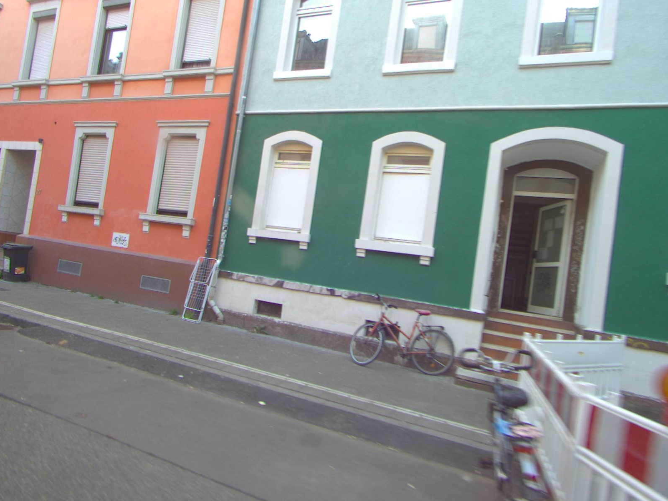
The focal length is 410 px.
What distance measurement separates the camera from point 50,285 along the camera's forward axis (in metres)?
10.5

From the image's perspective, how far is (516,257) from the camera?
13941mm

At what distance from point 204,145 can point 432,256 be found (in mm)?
5545

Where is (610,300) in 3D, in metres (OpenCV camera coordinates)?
(4.01, 0.70, 5.90)

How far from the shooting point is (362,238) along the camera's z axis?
751 cm

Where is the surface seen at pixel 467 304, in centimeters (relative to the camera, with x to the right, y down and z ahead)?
(217, 84, 662)

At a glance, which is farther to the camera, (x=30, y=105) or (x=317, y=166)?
(x=30, y=105)

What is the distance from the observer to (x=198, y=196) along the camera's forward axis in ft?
29.8

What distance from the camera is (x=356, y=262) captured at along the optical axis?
24.6 feet

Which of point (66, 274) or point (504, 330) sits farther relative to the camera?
point (66, 274)

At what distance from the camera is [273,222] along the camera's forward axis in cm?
849

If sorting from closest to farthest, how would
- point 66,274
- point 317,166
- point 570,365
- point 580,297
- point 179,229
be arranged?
point 570,365, point 580,297, point 317,166, point 179,229, point 66,274

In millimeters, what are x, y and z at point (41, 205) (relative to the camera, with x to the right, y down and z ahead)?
(-7742, -1141, 11078)

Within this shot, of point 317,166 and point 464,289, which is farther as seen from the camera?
point 317,166

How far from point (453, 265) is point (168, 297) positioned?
19.8 feet

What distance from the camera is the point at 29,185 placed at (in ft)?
41.1

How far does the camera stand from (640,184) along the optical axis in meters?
5.92

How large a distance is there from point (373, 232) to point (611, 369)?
4.15 m

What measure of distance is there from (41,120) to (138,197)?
14.5 ft

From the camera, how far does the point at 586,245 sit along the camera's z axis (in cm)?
695

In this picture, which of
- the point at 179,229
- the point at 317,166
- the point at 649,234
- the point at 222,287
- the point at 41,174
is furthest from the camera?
the point at 41,174

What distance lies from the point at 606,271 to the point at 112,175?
34.4 ft

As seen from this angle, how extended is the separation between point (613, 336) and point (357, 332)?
148 inches
